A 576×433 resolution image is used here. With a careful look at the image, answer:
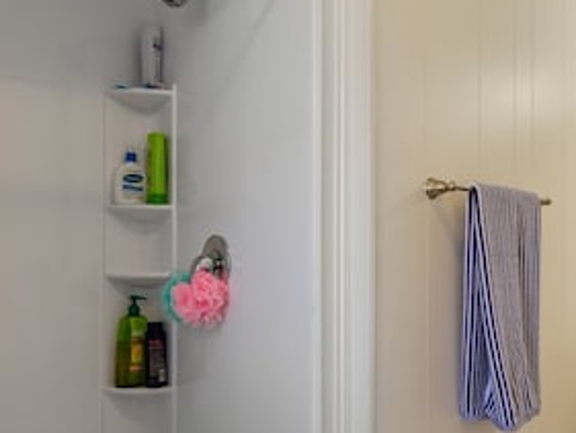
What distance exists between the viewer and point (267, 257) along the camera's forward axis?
5.12ft

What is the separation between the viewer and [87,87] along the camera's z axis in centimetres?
217

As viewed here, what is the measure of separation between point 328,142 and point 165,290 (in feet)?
2.87

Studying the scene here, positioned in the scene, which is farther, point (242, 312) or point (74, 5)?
point (74, 5)

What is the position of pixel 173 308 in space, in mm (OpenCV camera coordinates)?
(-332, 286, 1846)

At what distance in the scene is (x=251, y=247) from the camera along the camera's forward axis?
1.63 metres

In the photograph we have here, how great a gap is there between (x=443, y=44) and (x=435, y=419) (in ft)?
3.26

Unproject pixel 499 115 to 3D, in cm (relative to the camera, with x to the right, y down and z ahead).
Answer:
(63, -30, 166)

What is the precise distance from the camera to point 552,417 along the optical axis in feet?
5.82

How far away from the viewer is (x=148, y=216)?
7.22ft

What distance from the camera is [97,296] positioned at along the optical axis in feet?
7.04

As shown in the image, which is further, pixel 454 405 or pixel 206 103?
pixel 206 103

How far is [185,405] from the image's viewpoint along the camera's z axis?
199 centimetres

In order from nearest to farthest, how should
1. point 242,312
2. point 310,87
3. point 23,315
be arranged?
1. point 310,87
2. point 242,312
3. point 23,315

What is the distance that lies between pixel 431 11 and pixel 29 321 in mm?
1564

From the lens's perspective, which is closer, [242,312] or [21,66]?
[242,312]

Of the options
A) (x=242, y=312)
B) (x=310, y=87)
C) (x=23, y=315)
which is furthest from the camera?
(x=23, y=315)

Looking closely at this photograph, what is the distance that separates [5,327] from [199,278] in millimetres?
684

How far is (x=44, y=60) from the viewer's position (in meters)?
2.10

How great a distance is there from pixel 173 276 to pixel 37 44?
86 centimetres

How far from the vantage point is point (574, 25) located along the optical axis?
76.7 inches

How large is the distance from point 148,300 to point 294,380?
91cm

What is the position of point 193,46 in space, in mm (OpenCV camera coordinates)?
(-284, -544, 2005)
